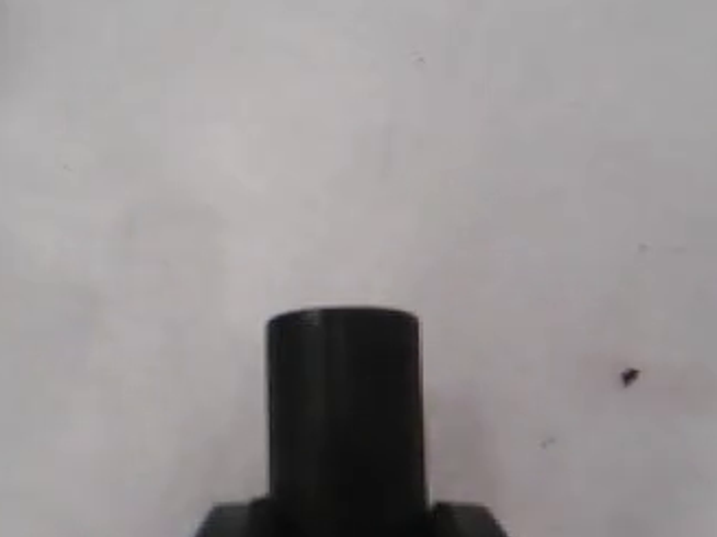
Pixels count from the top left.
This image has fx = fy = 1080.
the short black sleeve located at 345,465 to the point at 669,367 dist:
3.6 inches.
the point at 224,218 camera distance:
7.3 inches.
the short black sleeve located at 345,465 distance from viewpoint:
4.5 inches.
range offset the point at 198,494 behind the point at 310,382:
2.2 inches.
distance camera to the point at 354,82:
7.6 inches.
